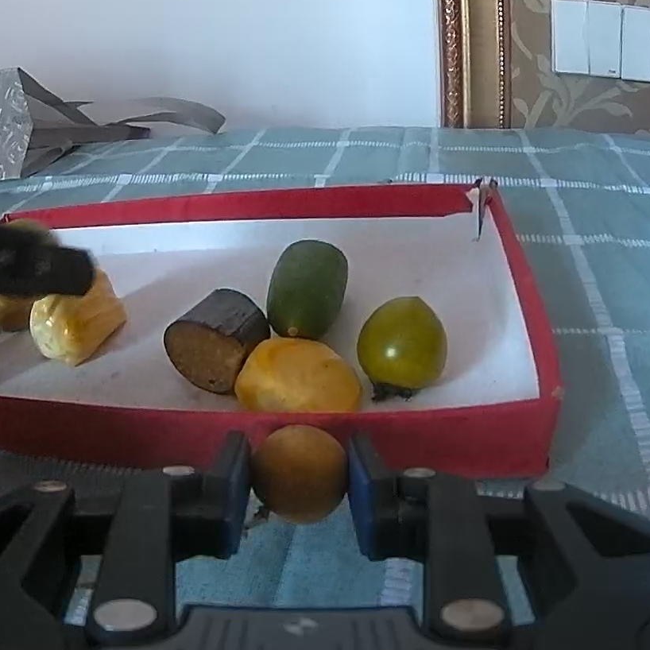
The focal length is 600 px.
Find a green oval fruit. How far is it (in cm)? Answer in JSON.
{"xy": [307, 288], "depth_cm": 24.5}
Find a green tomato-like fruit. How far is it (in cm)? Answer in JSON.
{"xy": [402, 343], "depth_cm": 21.9}
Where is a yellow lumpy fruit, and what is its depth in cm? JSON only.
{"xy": [299, 377], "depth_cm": 20.8}
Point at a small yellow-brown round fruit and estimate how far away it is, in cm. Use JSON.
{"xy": [299, 472], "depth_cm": 12.1}
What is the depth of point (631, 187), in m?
0.423
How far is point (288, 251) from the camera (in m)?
0.277
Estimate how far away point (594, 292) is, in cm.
29.1
